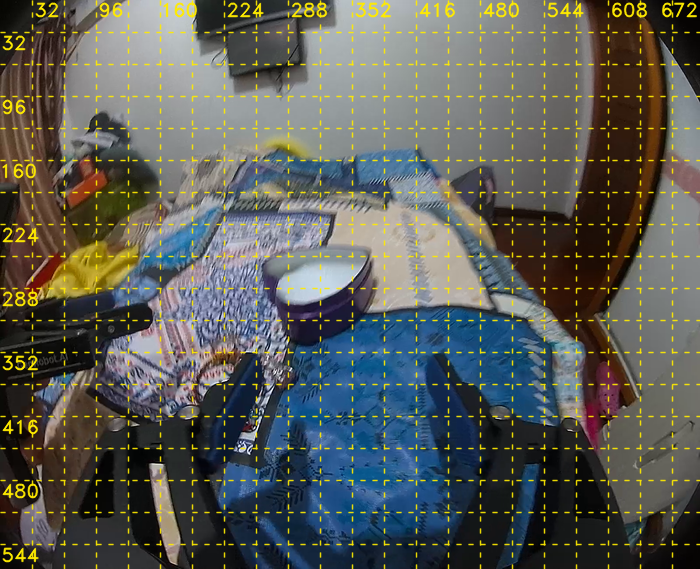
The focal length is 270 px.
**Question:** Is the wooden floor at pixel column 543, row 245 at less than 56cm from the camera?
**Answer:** No.

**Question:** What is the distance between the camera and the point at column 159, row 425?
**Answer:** 6.3cm.

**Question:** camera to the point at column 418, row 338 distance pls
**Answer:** 18.6cm.

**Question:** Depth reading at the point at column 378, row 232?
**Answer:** 33.9cm.

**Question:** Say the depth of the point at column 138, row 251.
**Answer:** 60.4cm.

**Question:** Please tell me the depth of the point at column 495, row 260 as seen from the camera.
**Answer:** 29.7cm.

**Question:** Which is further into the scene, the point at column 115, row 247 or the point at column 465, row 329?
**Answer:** The point at column 115, row 247.

